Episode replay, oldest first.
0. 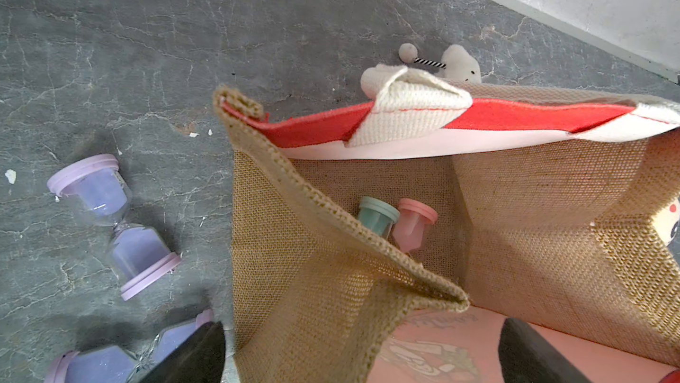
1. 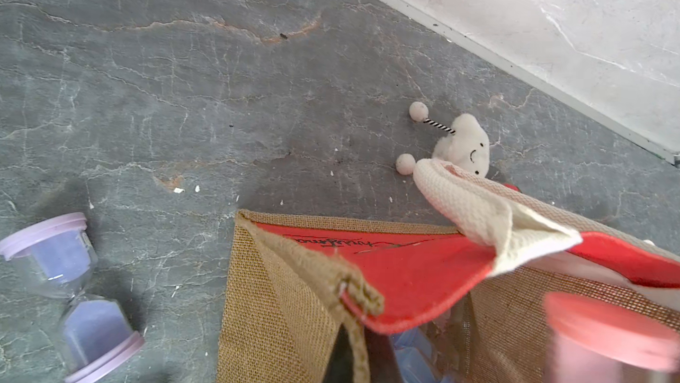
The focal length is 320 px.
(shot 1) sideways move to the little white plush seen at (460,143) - right 4.3 inches
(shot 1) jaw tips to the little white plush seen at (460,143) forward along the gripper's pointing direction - 10.3 inches
